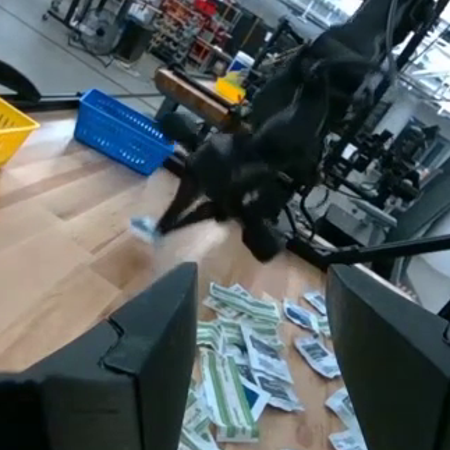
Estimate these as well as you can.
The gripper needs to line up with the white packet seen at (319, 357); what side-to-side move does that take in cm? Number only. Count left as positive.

-9.7

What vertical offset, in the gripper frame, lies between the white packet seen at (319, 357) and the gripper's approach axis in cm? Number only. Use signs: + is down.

+26.6

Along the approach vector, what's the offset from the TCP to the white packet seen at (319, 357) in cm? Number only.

31.6

